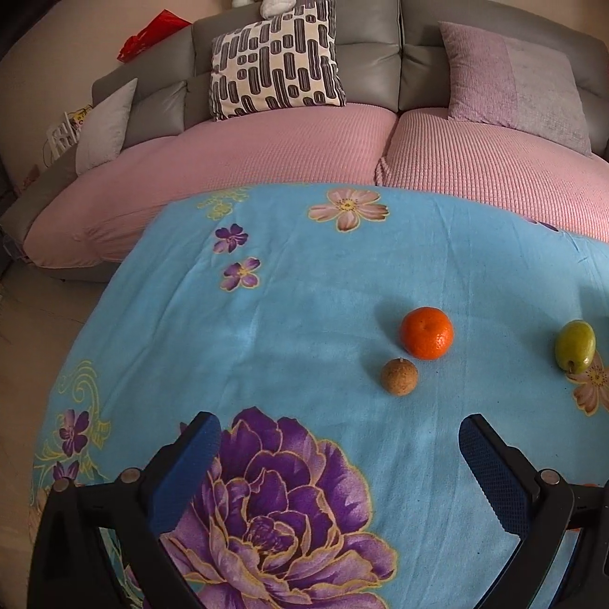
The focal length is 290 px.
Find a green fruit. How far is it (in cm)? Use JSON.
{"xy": [575, 346], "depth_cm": 17.1}
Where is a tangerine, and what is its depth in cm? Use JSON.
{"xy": [427, 333], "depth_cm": 19.3}
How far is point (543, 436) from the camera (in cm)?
16.3
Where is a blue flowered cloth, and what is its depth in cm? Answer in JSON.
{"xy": [286, 328], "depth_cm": 22.9}
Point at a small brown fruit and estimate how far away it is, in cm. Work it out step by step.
Position in the image: (399, 376)
Opposite edges: (381, 369), (416, 384)
Size in pixels = √((416 - 381)² + (384 - 369)²) = 38 px
Physical size ≈ 2.6 cm
Distance = focal length · physical size / size in pixels = 290 · 2.6 / 38 = 19.8 cm
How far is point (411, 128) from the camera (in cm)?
51.4
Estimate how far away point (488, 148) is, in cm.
39.8
